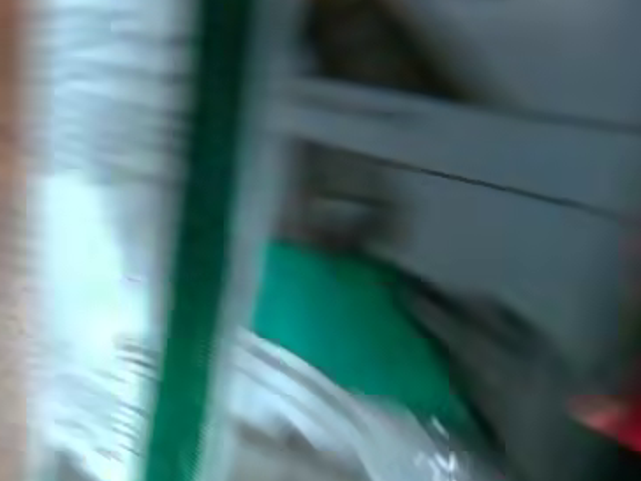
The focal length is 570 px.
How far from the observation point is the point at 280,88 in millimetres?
145

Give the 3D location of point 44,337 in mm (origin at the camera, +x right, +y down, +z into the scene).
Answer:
(-84, 30, 162)

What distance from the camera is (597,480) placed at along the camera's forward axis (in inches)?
3.26

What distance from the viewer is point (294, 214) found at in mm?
153

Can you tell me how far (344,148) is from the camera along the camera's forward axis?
5.85 inches

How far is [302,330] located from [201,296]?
3.0cm

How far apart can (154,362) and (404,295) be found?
0.245ft

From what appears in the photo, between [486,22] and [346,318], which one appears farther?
[346,318]

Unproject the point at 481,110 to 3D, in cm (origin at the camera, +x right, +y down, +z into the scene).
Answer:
(3.7, -3.1, 14.6)

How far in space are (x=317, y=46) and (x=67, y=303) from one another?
100 millimetres

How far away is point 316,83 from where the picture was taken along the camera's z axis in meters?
0.144

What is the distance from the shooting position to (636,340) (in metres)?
0.144

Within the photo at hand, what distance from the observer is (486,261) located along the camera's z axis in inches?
6.13

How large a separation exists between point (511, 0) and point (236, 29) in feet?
0.206

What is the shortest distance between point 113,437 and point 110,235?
2.67 inches

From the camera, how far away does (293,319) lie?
0.528 feet

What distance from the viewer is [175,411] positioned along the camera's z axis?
0.556 ft

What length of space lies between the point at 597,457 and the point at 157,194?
113 millimetres

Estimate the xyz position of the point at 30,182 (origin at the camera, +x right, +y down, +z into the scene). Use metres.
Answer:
(-0.080, -0.016, 0.148)

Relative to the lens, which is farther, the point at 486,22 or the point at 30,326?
the point at 30,326
